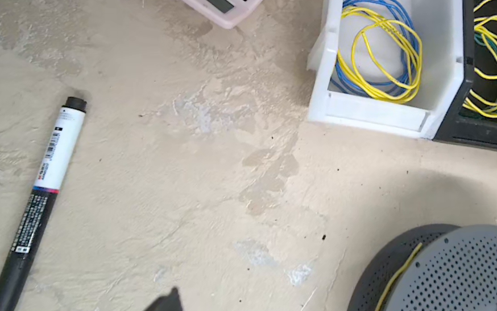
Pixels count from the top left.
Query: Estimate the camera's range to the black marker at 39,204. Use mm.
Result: 315 millimeters
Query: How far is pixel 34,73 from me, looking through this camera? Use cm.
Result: 34.1 centimeters
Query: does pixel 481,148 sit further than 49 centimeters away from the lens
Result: No
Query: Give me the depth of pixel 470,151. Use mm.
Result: 360 millimeters
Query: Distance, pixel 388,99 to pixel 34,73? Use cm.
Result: 28.7 centimeters
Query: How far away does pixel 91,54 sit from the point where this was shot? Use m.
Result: 0.346 meters
